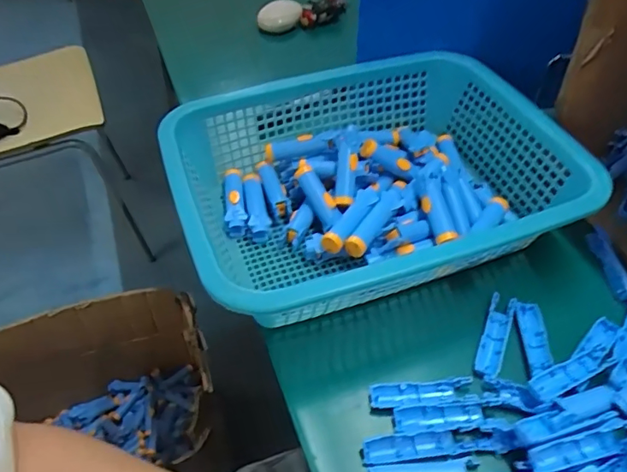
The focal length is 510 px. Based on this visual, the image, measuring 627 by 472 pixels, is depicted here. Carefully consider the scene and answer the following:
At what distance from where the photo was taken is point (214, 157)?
1.736 ft

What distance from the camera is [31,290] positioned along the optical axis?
4.436ft

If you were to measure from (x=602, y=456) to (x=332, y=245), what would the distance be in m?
0.25

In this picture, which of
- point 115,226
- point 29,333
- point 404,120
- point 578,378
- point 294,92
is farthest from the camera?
point 115,226

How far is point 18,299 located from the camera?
1.33 meters

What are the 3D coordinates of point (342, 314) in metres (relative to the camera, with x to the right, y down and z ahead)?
(0.025, 0.068, 0.441)

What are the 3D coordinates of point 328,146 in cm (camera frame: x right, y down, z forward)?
(1.5, -9.3, 52.6)

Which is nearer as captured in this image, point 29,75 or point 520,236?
point 520,236

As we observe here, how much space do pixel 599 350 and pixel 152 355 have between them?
835 millimetres

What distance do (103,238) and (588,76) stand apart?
4.301 feet

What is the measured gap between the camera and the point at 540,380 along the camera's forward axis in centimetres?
38.4

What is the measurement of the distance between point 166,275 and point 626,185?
114.4 centimetres

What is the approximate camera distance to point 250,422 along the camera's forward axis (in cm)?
136.0

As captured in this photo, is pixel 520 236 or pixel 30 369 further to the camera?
pixel 30 369

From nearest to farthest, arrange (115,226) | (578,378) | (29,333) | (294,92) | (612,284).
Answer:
1. (578,378)
2. (612,284)
3. (294,92)
4. (29,333)
5. (115,226)

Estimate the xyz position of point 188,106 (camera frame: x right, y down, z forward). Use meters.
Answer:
(-0.124, -0.128, 0.496)

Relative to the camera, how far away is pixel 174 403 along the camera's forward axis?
1025 mm

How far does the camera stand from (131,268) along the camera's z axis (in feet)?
4.62

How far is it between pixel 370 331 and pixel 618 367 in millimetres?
188

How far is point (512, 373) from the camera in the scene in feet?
1.35

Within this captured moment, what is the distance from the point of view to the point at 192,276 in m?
1.36

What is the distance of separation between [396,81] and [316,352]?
1.026 feet

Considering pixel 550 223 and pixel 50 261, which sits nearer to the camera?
pixel 550 223
